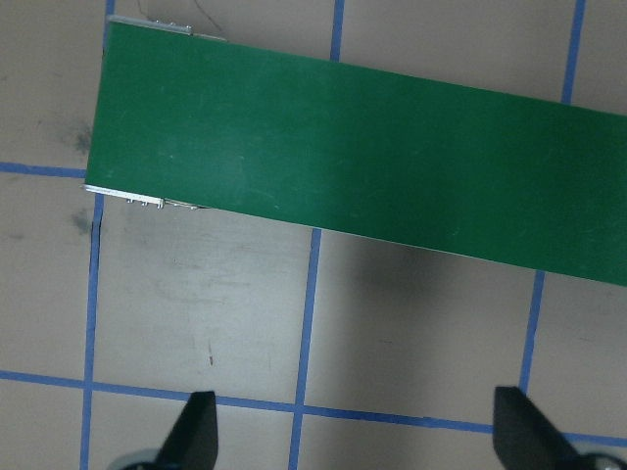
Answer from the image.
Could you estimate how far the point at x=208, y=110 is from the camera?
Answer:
416 mm.
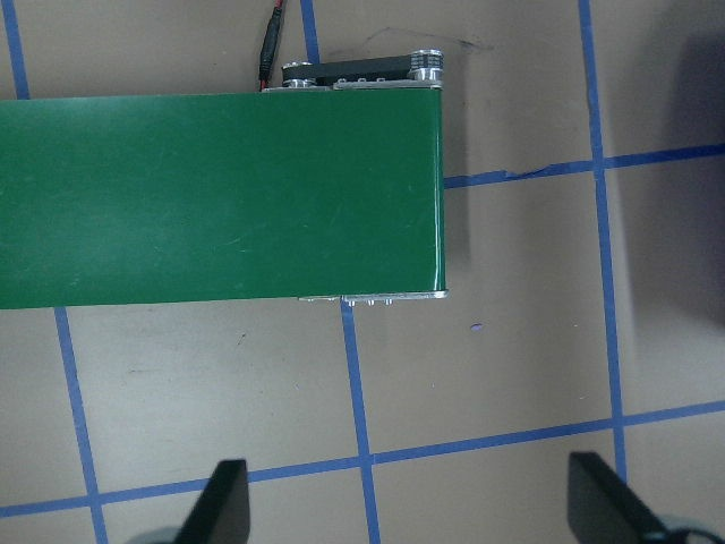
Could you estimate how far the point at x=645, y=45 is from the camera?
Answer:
460 mm.
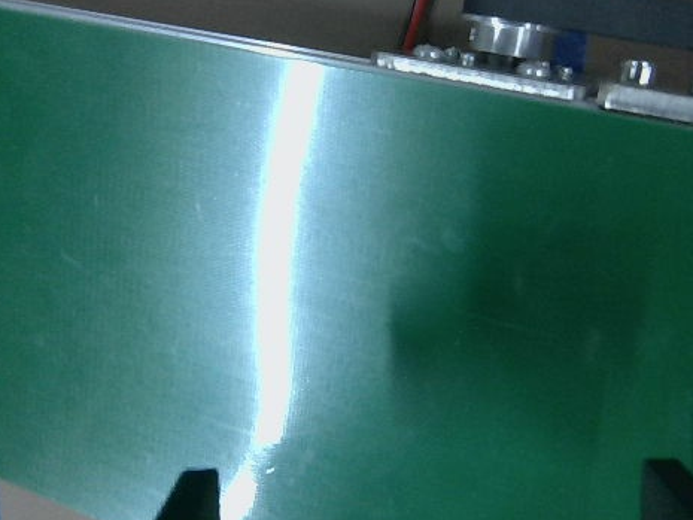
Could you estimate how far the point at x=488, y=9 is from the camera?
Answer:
164 mm.
